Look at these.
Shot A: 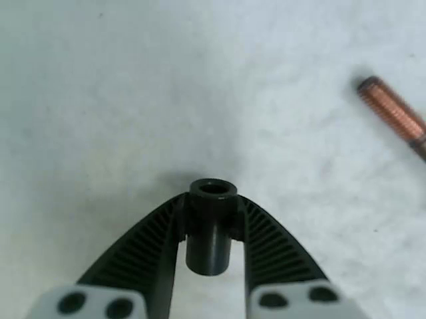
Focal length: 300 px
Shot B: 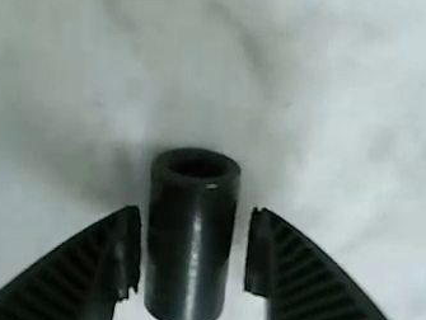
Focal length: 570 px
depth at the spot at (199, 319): 5.5 inches.
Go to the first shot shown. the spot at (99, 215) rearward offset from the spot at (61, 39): 0.8 inches.
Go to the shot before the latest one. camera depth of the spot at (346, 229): 5.1 inches.
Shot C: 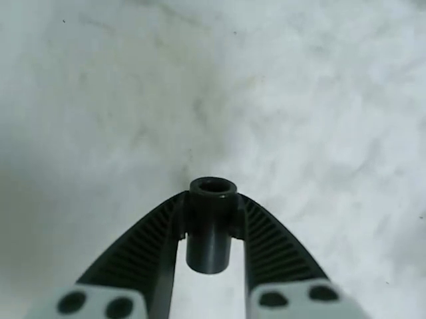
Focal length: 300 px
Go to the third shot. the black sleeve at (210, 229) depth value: 4.7 inches.
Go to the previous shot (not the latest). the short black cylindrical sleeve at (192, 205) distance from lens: 4.9 inches.
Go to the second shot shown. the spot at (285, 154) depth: 5.2 inches.
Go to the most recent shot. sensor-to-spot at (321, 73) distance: 5.2 inches.
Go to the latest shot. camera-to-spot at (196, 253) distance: 4.8 inches.
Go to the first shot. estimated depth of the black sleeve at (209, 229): 4.6 inches.
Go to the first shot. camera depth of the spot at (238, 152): 4.7 inches.
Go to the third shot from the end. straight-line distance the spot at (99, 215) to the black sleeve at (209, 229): 1.9 inches.
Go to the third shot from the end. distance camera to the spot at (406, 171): 4.7 inches.
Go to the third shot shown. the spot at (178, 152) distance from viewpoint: 5.4 inches.
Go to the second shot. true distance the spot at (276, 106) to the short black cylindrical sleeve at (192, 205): 1.1 inches.
